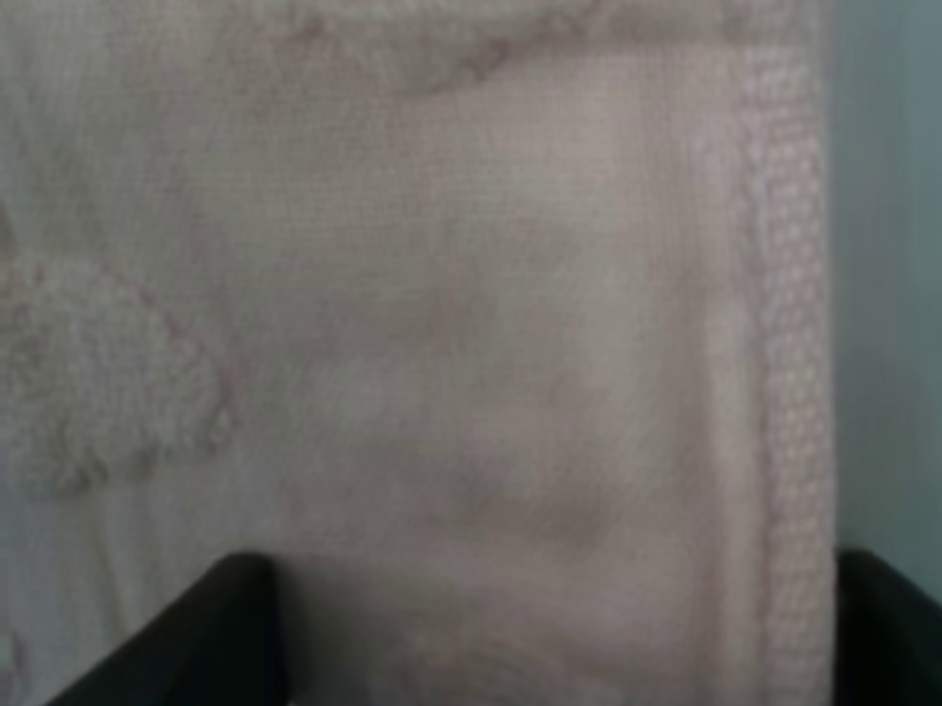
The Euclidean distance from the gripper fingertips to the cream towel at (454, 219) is 5 centimetres.
